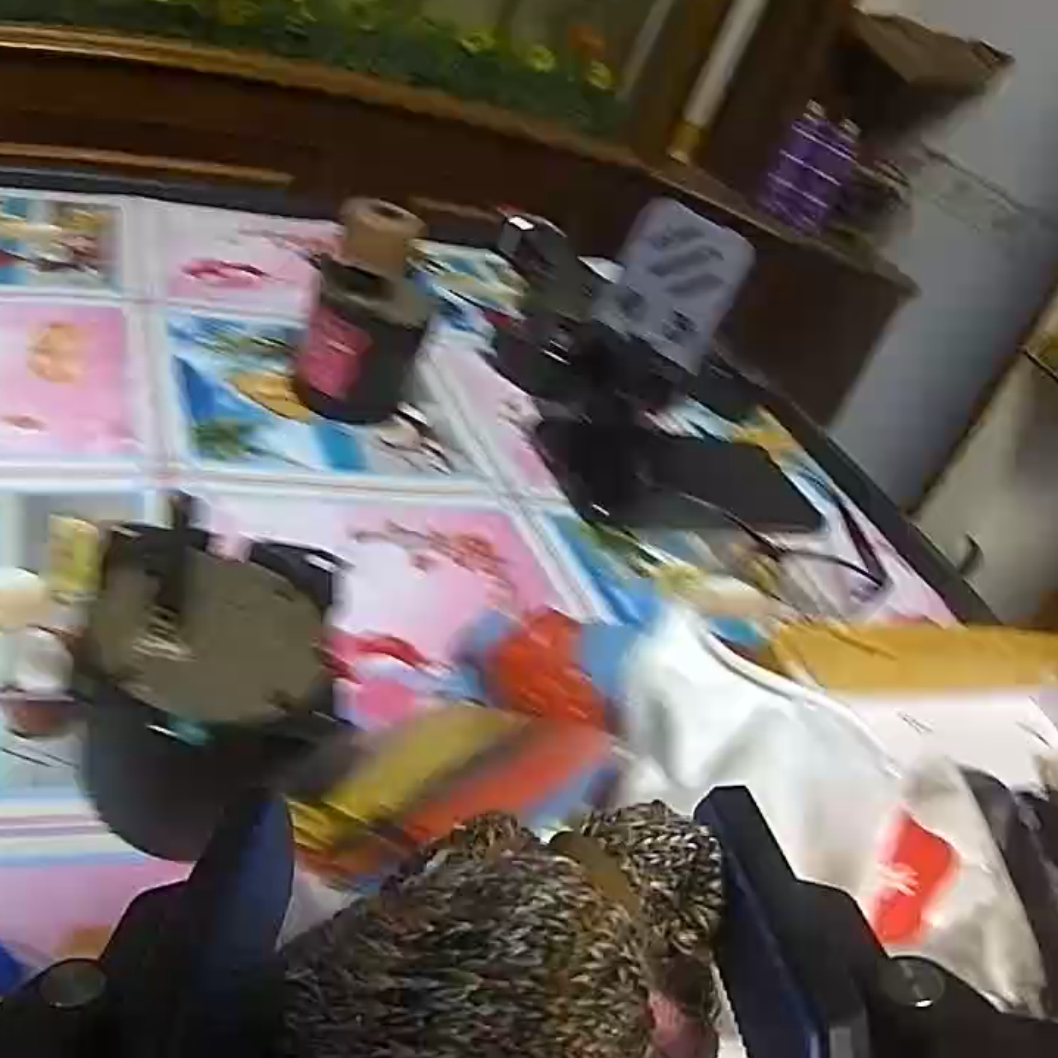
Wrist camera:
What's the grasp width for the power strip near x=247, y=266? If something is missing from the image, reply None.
None
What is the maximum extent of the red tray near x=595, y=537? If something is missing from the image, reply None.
None
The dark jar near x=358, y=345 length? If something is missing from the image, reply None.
9.8 cm.
